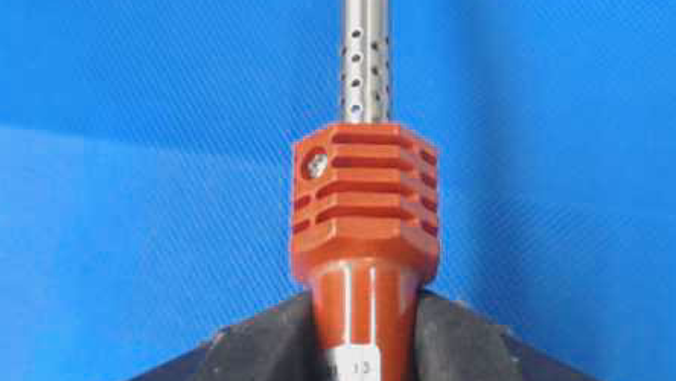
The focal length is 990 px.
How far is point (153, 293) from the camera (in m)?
0.20
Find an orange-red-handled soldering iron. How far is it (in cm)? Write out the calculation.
Pixel: (364, 203)
Edge pixels: (293, 261), (437, 261)
Apparent span = 437 - 293 = 144 px
Actual span ≈ 2.2 cm
Depth = focal length * actual span / apparent span = 990 * 2.2 / 144 = 15.1 cm
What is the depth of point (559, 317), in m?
0.19
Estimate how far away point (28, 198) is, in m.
0.21
